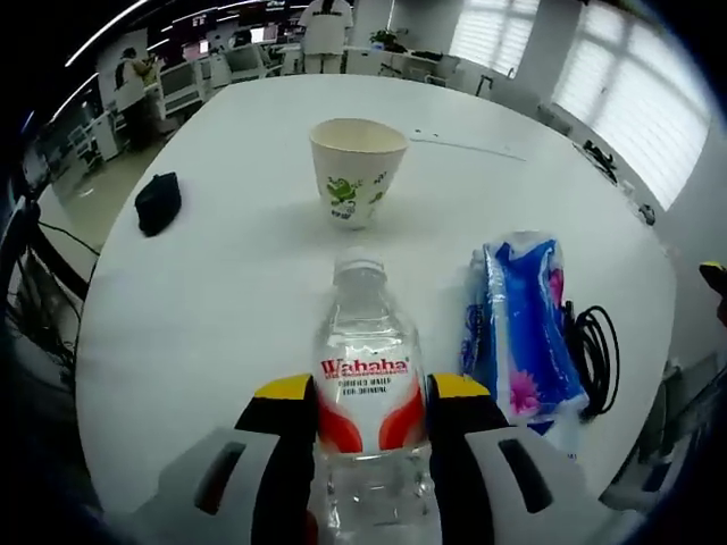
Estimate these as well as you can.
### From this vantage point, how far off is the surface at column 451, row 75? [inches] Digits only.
84.4

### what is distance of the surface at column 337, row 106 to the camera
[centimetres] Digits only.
40.5

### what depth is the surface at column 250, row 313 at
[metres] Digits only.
0.155

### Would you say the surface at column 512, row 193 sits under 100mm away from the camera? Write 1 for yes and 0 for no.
0

